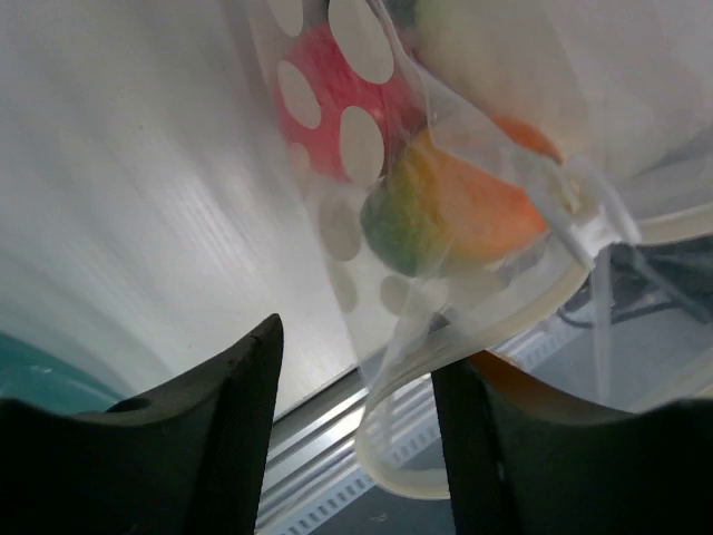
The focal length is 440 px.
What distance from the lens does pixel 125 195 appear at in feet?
0.791

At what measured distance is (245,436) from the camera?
0.327ft

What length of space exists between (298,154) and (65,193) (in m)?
0.128

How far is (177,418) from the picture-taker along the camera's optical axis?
6.6 centimetres

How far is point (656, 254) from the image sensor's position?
0.428m

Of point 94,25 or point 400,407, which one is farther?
point 400,407

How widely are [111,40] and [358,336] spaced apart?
0.246 metres

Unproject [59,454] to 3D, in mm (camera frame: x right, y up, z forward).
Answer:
(-30, -19, 44)

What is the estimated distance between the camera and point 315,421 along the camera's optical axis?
37.5cm

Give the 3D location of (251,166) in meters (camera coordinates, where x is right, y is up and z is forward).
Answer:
(-0.064, 0.060, 0.265)

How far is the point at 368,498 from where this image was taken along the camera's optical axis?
0.449 meters

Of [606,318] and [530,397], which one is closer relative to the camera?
[530,397]

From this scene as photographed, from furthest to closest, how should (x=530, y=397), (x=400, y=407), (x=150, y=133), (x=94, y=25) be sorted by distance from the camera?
(x=400, y=407) > (x=150, y=133) > (x=94, y=25) > (x=530, y=397)

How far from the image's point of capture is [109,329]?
26.7cm

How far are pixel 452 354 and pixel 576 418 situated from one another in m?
0.049

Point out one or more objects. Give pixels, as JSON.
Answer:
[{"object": "zipper strip", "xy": [490, 328]}]

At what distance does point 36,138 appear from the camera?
214 millimetres

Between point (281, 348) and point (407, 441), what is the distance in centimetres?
33.6
